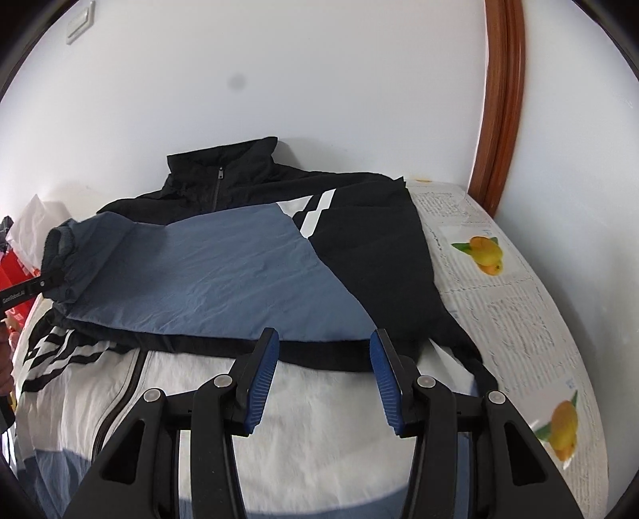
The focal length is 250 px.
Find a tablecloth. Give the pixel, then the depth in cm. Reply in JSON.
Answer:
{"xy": [515, 311], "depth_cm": 20.7}

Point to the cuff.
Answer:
[60, 255]

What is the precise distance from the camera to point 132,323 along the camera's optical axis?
18.8 cm

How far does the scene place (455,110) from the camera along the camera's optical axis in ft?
1.091

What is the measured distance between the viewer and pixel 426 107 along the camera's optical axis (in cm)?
33.5

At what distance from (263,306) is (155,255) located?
0.184 metres

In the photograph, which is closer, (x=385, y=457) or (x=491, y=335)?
(x=385, y=457)

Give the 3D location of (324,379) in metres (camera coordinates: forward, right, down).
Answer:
(0.162, 0.001, 0.078)

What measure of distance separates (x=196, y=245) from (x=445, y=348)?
11.18 inches

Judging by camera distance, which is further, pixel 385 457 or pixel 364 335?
pixel 364 335

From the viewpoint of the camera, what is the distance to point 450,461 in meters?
0.038

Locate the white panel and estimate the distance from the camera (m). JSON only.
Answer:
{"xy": [319, 418], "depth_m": 0.131}

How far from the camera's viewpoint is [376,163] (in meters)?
0.411

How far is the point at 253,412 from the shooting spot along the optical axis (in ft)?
0.214

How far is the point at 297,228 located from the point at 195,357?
17.3 centimetres

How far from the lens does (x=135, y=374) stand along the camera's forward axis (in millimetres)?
159

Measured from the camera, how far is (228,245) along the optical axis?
10.35 inches

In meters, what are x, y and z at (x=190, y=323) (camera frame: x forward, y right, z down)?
(0.189, -0.116, 0.047)

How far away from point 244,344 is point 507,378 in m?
0.231
